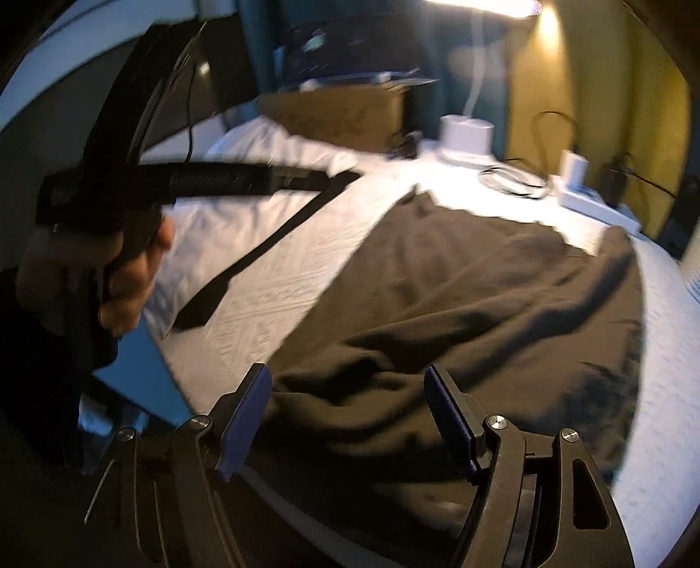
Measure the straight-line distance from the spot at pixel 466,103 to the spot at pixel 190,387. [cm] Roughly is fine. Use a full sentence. Measured point to point, the spot at pixel 466,103 and the spot at pixel 190,387 are 58 cm apart.
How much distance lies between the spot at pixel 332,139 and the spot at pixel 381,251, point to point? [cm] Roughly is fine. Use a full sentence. Measured in 3D, the distance from the spot at pixel 332,139 to the spot at pixel 381,251 is 31 cm.
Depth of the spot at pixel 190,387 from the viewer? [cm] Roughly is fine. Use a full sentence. The distance between the lens and the spot at pixel 190,387 is 19 cm.
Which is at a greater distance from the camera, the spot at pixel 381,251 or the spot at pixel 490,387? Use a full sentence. Seen from the camera, of the spot at pixel 381,251 and the spot at pixel 490,387 the further one is the spot at pixel 381,251.
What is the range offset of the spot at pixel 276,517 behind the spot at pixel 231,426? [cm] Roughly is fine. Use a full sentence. How much farther the spot at pixel 276,517 is than the spot at pixel 231,426 from the camera: 5 cm.
